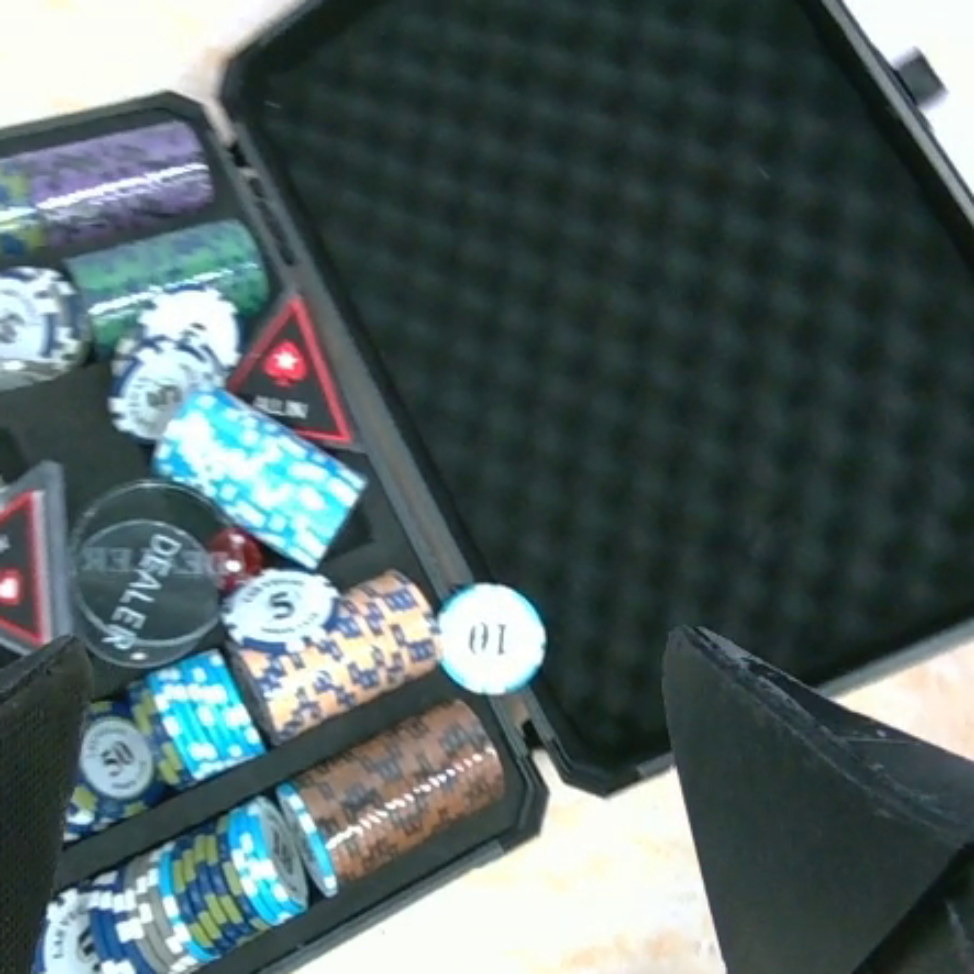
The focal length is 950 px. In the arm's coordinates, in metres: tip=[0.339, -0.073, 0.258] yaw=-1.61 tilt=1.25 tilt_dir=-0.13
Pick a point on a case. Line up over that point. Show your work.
Case: pixel (667, 333)
Where the gripper would land: (236, 780)
Error right in the image ≈ 0.146 m
Error up in the image ≈ 0.161 m
Image right, in the arm's axes = (cos(yaw), sin(yaw)) = (cos(-1.61), sin(-1.61)) = (-0.039, -0.999)
Image up, in the arm's axes = (-sin(yaw), cos(yaw)) = (0.999, -0.039)
Move = error right × image right + error up × image up = 0.146 × (-0.039, -0.999) + 0.161 × (0.999, -0.039) = (0.155, -0.152) m
Goal = tip + move = (0.339, -0.073) + (0.155, -0.152) = (0.494, -0.225) m
Length of the move = √(0.155² + (-0.152)²) = 0.217 m
Lined up before moving (within 0.02 m)? 0.217 ≥ 0.02, so no
